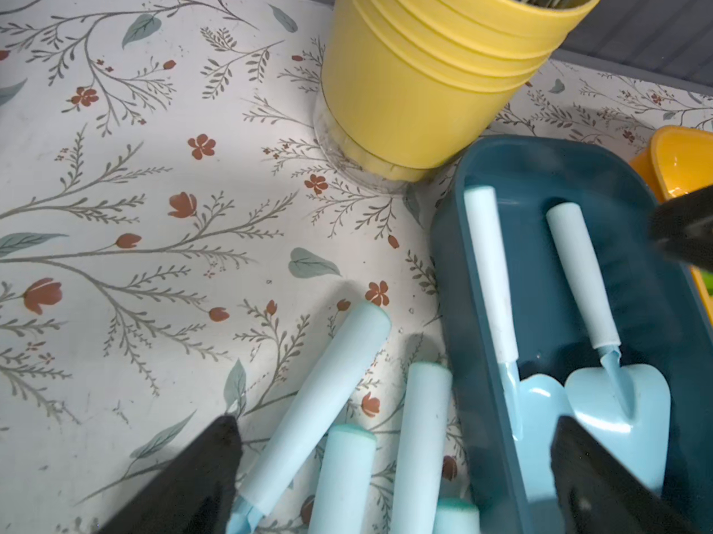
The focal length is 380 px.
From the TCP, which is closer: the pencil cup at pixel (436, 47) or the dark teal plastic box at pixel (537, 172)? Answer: The pencil cup, it's closer.
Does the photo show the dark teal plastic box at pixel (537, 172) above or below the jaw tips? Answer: The dark teal plastic box at pixel (537, 172) appears above the jaw tips in the photo.
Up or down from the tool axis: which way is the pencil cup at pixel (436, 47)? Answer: It's up.
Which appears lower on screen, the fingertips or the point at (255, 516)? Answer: The point at (255, 516) is lower in the photo.
